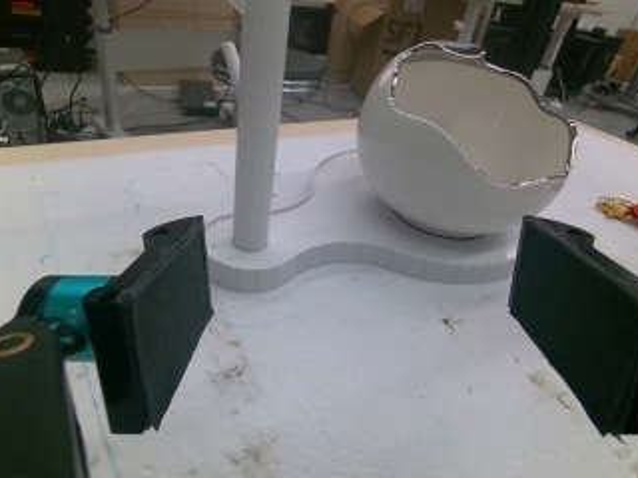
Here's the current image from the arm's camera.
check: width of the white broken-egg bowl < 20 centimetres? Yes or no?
yes
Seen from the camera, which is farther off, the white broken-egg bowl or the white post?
The white broken-egg bowl is the farther one.
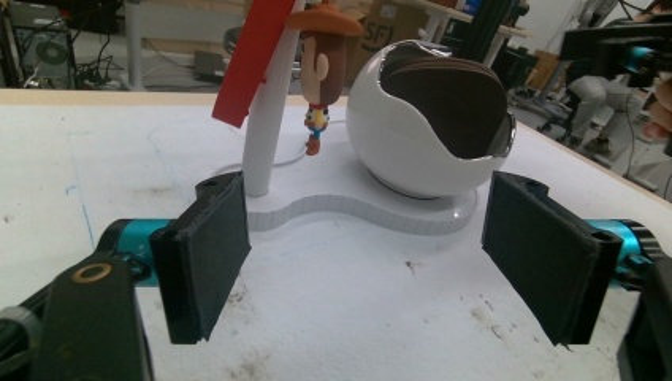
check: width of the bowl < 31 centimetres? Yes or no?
yes
